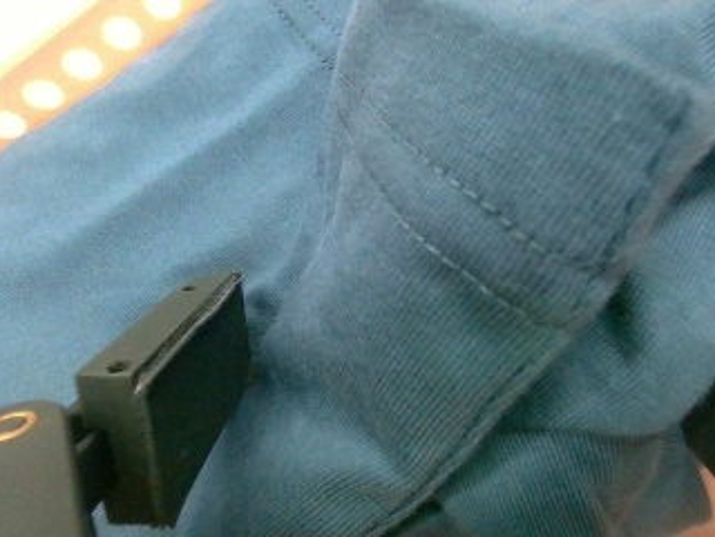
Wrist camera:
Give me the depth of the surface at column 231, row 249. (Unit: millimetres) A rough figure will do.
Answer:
103
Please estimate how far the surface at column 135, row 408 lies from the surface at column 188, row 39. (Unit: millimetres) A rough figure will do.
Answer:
102
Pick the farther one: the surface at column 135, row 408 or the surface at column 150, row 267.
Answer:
surface at column 150, row 267
